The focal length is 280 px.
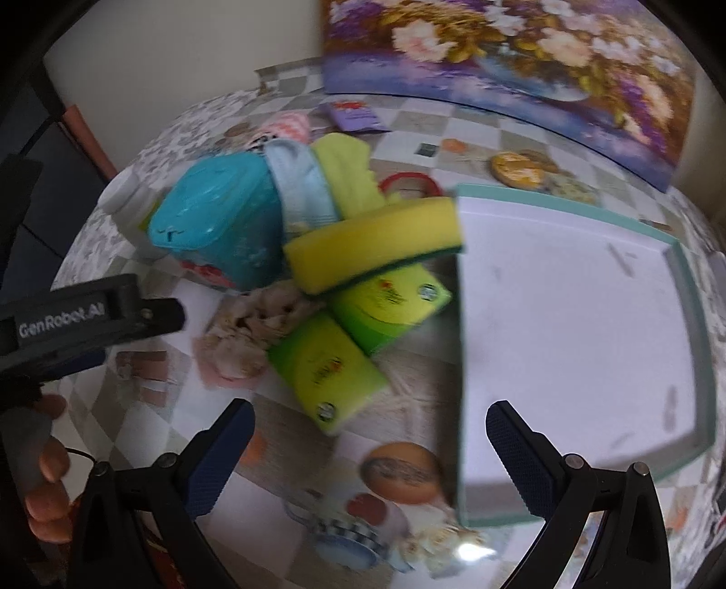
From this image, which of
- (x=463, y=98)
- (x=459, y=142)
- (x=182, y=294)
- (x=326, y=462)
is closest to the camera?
(x=326, y=462)

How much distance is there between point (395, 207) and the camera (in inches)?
5.53

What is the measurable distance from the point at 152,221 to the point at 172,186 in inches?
9.42

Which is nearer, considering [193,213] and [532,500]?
[532,500]

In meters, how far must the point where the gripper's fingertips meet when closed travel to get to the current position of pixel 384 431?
0.046

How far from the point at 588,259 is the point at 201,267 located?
1.017ft

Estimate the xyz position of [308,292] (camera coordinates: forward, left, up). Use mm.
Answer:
(134, 29, 13)

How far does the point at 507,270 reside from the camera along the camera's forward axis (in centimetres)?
18.8

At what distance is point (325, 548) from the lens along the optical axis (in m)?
0.133

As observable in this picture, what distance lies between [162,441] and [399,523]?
0.193m

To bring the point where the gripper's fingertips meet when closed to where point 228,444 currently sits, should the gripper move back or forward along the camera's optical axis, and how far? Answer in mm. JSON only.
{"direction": "back", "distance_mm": 50}

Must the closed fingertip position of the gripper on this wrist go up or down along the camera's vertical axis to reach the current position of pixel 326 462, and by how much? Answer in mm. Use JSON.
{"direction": "down", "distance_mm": 54}

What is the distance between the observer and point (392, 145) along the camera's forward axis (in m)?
0.260

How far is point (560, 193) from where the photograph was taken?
0.216 meters

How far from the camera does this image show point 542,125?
26.2 centimetres

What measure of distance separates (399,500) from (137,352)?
0.263 metres

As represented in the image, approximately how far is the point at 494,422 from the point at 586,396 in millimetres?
119

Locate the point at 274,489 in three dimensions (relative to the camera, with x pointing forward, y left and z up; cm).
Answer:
(15.1, 6.2, -11.2)

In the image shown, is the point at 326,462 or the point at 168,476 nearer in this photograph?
the point at 168,476

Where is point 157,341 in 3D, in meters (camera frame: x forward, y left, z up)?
(0.203, 0.194, -0.021)

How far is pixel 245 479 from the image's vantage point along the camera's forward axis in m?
0.155

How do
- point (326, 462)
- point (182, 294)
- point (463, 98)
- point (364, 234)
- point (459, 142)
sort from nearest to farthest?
point (364, 234) → point (326, 462) → point (182, 294) → point (459, 142) → point (463, 98)

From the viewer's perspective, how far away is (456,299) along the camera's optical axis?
7.35 inches

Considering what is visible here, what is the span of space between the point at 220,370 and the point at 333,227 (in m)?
0.115

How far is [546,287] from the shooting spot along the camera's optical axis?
18.0cm

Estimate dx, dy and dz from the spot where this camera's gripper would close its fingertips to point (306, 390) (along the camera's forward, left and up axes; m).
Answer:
(0.022, 0.036, -0.004)

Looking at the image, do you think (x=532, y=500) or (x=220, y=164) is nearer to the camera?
(x=532, y=500)
